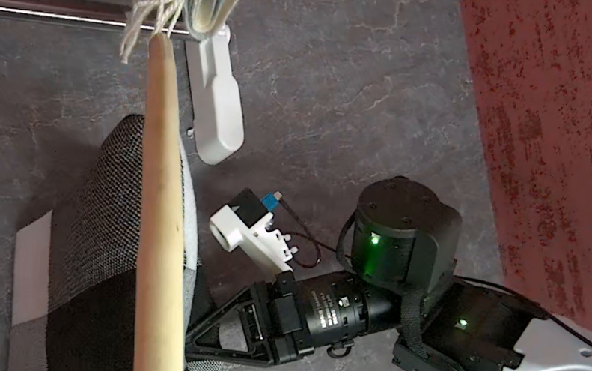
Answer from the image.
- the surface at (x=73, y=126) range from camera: 45.5cm
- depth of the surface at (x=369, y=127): 71.1cm
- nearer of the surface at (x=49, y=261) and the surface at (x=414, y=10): The surface at (x=49, y=261)
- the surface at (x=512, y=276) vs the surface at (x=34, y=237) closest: The surface at (x=34, y=237)
